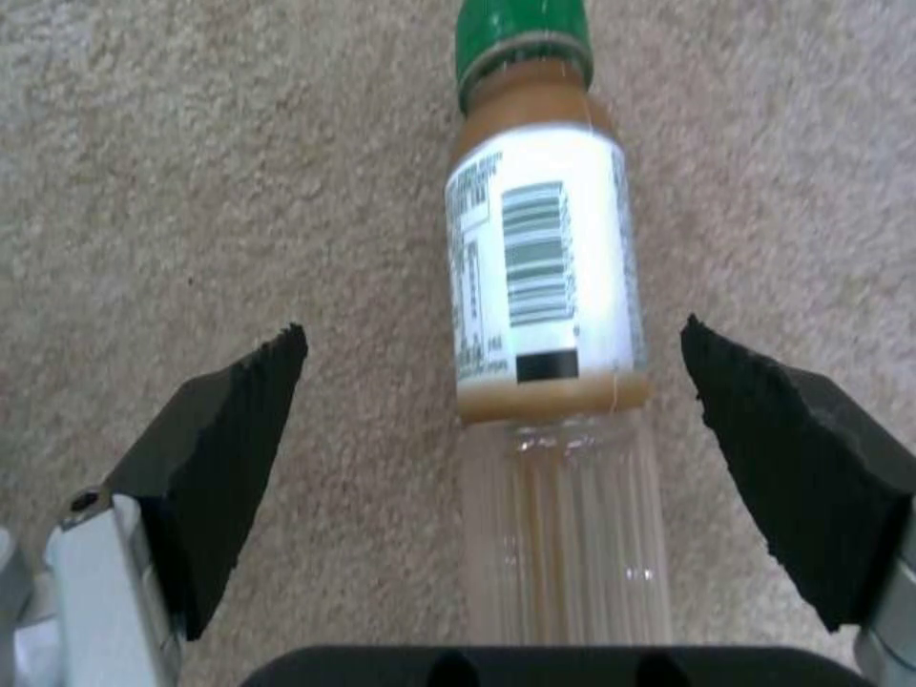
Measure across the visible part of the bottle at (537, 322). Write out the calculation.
Physical size ≈ 4.5 cm
Edge pixels: (454, 328), (640, 316)
Size in pixels = √((640 − 454)² + (328 − 316)²) = 186 px
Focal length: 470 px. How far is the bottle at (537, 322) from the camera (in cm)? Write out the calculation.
Depth = focal length × physical size ÷ size in pixels = 470 × 4.5 ÷ 186 = 11.4 cm
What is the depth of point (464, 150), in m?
0.12
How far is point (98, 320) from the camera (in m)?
0.15
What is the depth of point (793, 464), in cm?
8.7
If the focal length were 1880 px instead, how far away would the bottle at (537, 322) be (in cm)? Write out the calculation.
Depth = focal length × physical size ÷ size in pixels = 1880 × 4.5 ÷ 186 = 45.5 cm
